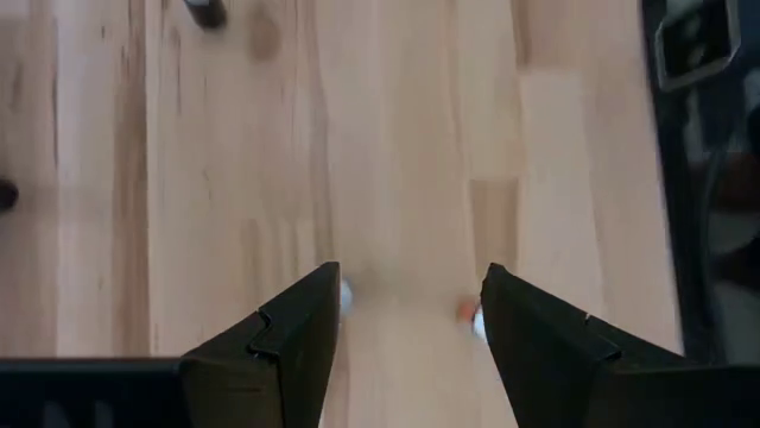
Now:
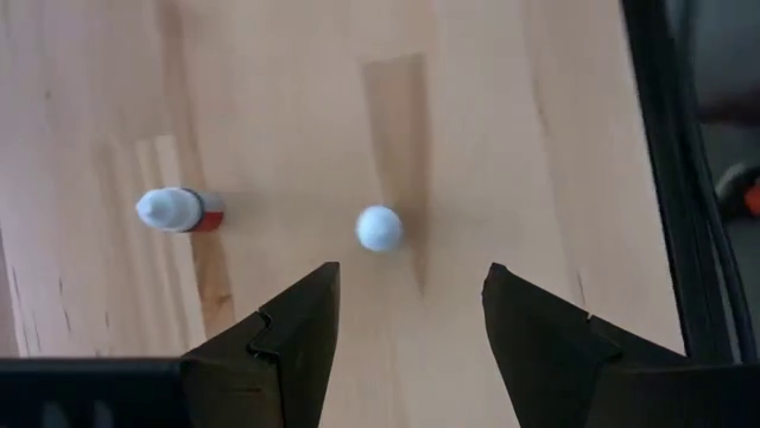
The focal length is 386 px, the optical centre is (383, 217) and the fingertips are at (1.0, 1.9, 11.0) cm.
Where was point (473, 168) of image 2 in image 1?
[548, 271]
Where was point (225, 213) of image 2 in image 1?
[350, 292]
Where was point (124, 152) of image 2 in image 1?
[268, 228]
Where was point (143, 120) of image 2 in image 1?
[287, 204]
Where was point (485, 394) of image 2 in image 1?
out of view
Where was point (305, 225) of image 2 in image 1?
[415, 306]
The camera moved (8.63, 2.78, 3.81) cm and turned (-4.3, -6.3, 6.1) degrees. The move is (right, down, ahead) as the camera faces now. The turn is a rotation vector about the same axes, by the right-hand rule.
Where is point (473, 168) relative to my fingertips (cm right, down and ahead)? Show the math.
Match in image 1: (548, 271)
Lens distortion: small
Without the rotation = (548, 271) rotated by (4.3, 6.3, -6.1) degrees = (603, 223)
Shift in x = 603 - 473 = 130 px
Pixels from centre = 603 - 383 = 220 px
Depth = (focal length * move right - pixels from centre * move ahead) / shift = (386 * 8.63 - 220 * 3.81) / 130 = (3331.18 - 838.2) / 130 = 2492.98 / 130 = 19.2 cm
Right of the camera = (x - centre x) * depth / focal length = (473 - 383) * 19.2 / 386 = 4.5 cm
Down from the camera = (y - centre y) * depth / focal length = (168 - 217) * 19.2 / 386 = -2.4 cm
From the fingertips = (right, down, depth) - fingertips = (4.5, -2.4, 19.2) - (1.0, 1.9, 11.0) = (3.5, -4.3, 8.2) cm
Between the fingers? no
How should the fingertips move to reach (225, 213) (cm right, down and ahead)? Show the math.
Match in image 1: (350, 292)
Lens distortion: small
Without the rotation = (350, 292) rotated by (4.3, 6.3, -6.1) degrees = (399, 263)
Shift in x = 399 - 225 = 174 px
Pixels from centre = 399 - 383 = 16 px
Depth = (focal length * move right - pixels from centre * move ahead) / shift = (386 * 8.63 - 16 * 3.81) / 174 = (3331.18 - 60.96) / 174 = 3270.22 / 174 = 18.8 cm
Right of the camera = (x - centre x) * depth / focal length = (225 - 383) * 18.8 / 386 = -7.7 cm
Down from the camera = (y - centre y) * depth / focal length = (213 - 217) * 18.8 / 386 = -0.2 cm
From the fingertips = (right, down, depth) - fingertips = (-7.7, -0.2, 18.8) - (1.0, 1.9, 11.0) = (-8.7, -2.1, 7.8) cm
Between the fingers? no
